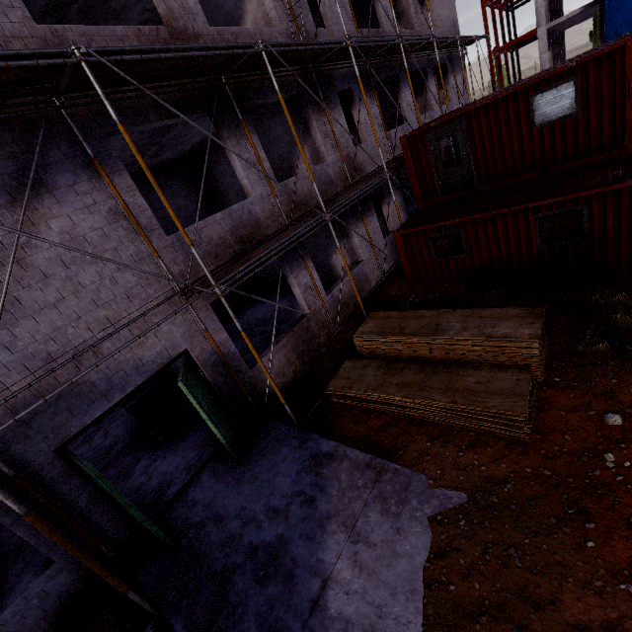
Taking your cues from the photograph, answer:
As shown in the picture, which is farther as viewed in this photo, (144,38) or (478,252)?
(478,252)

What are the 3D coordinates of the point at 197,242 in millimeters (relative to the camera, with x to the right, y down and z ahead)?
(-2892, -1788, 7680)

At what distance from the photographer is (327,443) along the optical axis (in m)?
7.15

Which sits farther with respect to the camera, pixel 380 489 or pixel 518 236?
pixel 518 236

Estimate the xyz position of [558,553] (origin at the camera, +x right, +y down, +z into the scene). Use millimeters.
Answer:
(3243, 3177, 4227)

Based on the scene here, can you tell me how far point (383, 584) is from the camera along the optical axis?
4.68 metres

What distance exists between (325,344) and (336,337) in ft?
1.74

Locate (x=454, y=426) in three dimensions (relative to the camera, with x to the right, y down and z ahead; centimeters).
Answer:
(277, 220, 630)

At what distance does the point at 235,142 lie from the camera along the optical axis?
8.54m

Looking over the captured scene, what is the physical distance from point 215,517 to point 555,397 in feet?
23.6

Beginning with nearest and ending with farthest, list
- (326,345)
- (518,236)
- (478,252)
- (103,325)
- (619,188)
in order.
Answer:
(103,325) → (619,188) → (518,236) → (478,252) → (326,345)

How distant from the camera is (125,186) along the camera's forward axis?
6.55 m

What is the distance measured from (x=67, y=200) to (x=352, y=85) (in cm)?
1150

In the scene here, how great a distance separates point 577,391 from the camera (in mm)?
6090

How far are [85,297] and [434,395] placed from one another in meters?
7.12

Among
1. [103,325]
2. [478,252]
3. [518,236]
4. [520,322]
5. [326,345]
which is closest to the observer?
[103,325]

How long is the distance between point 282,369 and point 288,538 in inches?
183

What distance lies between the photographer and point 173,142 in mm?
11406

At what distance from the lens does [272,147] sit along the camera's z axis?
12969mm

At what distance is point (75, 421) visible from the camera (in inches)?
231

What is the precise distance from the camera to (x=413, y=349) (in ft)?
25.8

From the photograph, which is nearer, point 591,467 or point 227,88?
point 591,467

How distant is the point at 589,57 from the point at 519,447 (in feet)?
31.7
